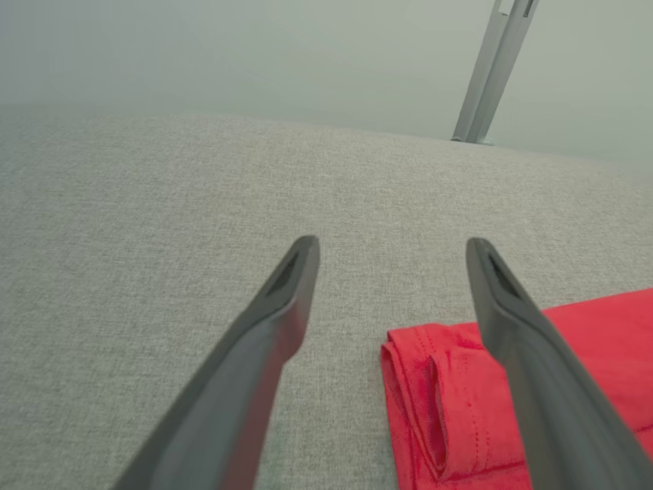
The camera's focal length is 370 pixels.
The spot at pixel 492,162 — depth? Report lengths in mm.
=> 368
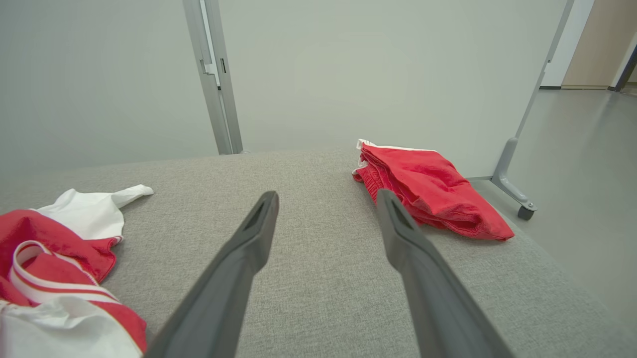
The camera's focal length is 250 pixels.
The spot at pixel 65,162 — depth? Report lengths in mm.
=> 690
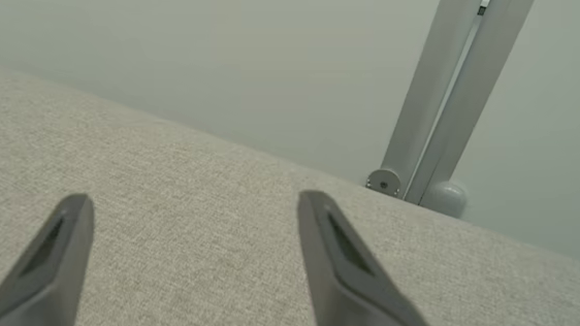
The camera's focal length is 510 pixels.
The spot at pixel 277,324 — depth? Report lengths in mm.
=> 192
